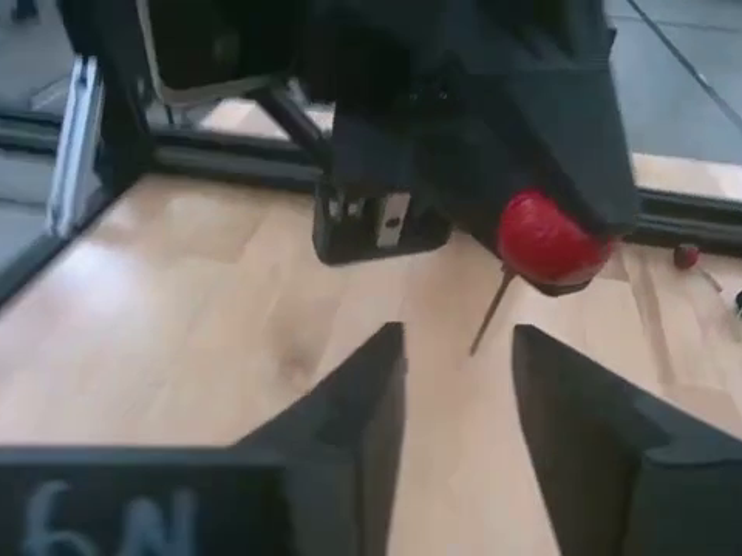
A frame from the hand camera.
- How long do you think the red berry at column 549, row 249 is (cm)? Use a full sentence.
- A ruler laid along the red berry at column 549, row 249 would read about 2.2 centimetres.
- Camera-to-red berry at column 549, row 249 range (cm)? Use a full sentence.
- Looking through the camera, the red berry at column 549, row 249 is about 9.8 centimetres away.
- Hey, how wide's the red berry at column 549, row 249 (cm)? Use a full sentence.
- To grasp the red berry at column 549, row 249, the gripper must open about 1.5 centimetres.
